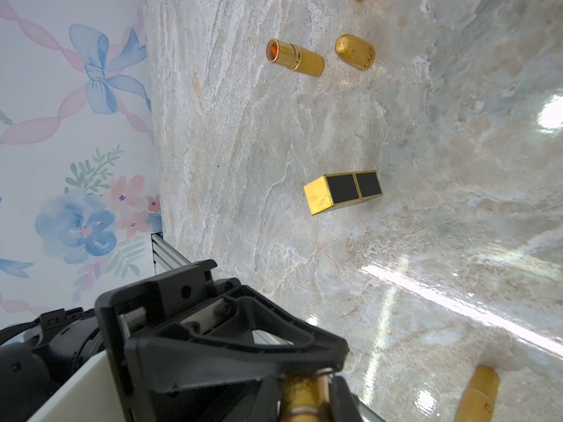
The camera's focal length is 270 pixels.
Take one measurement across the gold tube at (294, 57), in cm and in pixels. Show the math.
Actual span: about 5.7 cm
Opposite edges: (266, 47), (323, 68)
Span in the image = sqrt((323 - 266)^2 + (68 - 47)^2) = 61 px
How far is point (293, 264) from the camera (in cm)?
34.5
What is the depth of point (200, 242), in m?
0.510
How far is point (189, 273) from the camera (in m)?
0.149
